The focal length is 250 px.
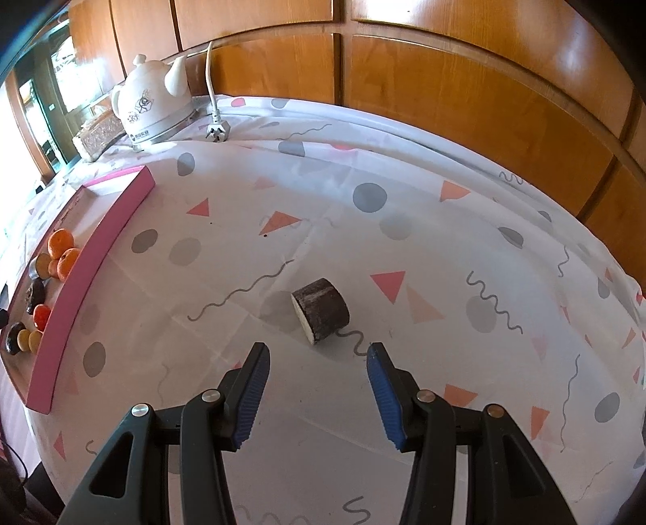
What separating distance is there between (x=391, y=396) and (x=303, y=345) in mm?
83

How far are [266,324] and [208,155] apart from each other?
21.4 cm

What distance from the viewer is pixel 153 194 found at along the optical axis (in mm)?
236

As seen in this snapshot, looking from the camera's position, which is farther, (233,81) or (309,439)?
(233,81)

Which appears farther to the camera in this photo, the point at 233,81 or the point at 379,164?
the point at 233,81

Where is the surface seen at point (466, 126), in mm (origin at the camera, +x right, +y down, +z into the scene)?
(184, -192, 221)

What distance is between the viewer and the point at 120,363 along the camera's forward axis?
135mm

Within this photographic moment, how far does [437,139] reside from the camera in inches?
9.64

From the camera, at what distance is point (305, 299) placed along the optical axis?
0.14 m

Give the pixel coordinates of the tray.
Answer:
(97, 250)

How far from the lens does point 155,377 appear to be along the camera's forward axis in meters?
0.13

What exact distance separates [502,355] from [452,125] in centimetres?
26.9

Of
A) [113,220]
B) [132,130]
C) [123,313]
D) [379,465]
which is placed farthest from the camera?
[132,130]

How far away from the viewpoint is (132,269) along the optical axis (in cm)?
17.9

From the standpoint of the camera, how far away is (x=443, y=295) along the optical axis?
0.17m

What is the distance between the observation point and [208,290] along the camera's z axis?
17.1 centimetres

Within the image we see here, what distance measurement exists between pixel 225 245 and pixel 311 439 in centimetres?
15.7

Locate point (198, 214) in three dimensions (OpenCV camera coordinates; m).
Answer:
(-0.115, -0.065, 0.213)
